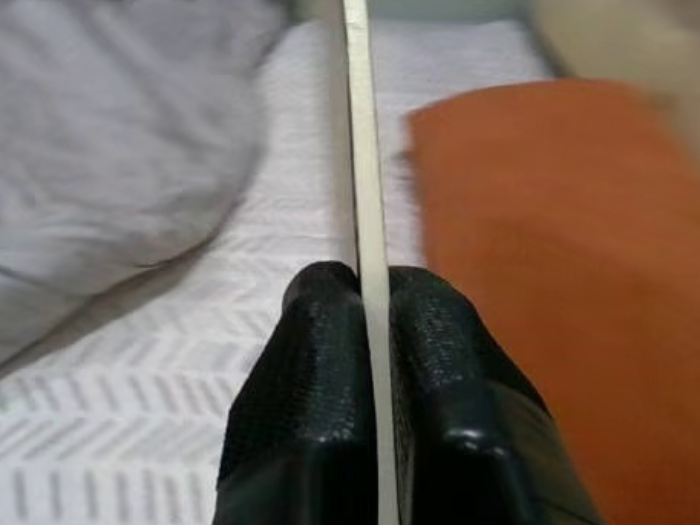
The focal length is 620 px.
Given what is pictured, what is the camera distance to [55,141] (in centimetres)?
62.4

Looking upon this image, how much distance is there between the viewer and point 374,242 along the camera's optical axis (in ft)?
0.29

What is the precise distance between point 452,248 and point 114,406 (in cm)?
25.7

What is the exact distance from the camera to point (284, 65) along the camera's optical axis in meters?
0.85

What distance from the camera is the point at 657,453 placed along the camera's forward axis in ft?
0.97

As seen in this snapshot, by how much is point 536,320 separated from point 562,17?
0.62 m

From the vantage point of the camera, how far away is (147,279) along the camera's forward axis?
500 mm

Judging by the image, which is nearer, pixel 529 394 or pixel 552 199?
pixel 529 394

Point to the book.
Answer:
(351, 63)

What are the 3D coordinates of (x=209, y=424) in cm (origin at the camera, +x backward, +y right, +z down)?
(-40.0, -9.2, 10.5)

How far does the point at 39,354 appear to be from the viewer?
0.43 meters

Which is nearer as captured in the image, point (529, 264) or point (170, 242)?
point (529, 264)

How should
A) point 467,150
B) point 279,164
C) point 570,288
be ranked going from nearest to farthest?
point 570,288, point 467,150, point 279,164

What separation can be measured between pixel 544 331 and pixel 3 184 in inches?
19.29

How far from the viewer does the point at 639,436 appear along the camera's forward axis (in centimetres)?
30.1

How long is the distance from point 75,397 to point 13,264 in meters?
0.11

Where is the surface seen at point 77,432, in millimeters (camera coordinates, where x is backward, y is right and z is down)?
(-392, -175, 109)

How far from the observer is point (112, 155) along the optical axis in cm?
60.8
